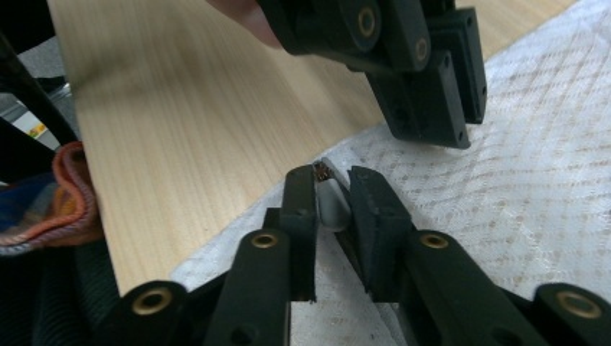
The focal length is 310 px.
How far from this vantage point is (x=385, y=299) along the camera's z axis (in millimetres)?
71

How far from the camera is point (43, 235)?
128 millimetres

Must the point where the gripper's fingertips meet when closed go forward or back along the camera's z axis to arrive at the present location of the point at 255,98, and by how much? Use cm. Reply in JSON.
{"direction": "forward", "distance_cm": 3.4}

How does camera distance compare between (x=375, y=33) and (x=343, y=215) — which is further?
(x=343, y=215)

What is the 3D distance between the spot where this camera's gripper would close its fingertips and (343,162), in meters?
0.019

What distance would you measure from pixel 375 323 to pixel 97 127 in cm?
16.3

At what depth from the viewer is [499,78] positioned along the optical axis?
123mm

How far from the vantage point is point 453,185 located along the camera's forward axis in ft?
0.373

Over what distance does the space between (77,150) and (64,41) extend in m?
0.080

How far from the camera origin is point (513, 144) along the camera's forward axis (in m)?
0.114

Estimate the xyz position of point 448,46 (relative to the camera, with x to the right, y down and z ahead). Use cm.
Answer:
(4.0, -3.5, 8.7)

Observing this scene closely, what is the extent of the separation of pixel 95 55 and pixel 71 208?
0.300ft

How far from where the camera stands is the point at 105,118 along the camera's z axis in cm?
16.4

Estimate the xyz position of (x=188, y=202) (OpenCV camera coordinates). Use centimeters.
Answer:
(-5.1, 1.3, 13.7)

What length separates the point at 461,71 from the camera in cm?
9.2

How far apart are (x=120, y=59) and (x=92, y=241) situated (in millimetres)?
101

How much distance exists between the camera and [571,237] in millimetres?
101

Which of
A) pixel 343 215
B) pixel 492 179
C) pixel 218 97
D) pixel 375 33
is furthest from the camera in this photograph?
pixel 218 97

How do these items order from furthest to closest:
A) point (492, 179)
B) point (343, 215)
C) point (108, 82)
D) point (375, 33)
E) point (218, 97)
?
1. point (108, 82)
2. point (218, 97)
3. point (492, 179)
4. point (343, 215)
5. point (375, 33)

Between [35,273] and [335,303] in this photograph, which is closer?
[335,303]

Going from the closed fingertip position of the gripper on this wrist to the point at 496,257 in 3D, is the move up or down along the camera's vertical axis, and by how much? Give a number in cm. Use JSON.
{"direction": "down", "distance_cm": 2.1}

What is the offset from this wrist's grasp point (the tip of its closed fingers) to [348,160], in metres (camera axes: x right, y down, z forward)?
(0.008, -0.011, 0.013)

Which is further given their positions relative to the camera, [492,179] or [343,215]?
[492,179]

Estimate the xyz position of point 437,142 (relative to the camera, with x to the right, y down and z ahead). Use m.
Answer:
(0.043, -0.010, 0.103)

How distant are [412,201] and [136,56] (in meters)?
0.164

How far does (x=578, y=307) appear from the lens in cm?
5.0

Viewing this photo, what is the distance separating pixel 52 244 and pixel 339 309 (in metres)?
0.141
